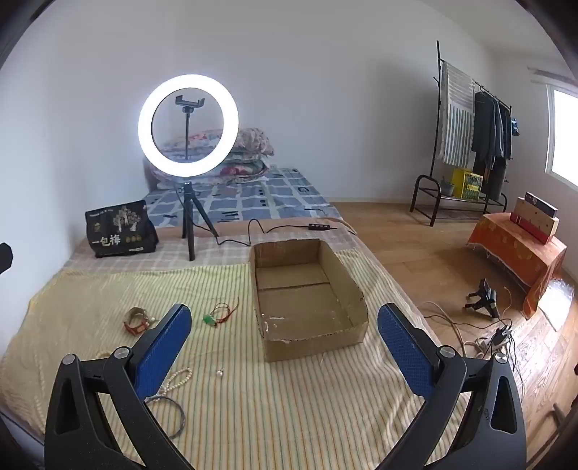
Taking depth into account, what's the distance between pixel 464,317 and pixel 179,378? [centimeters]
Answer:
106.4 centimeters
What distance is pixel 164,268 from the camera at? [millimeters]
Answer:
489 millimeters
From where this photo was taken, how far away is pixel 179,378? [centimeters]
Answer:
25.6 centimeters
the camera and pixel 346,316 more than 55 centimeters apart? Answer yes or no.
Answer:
no
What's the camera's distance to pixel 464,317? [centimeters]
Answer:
70.6 centimeters
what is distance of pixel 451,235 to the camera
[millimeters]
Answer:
1408 millimeters
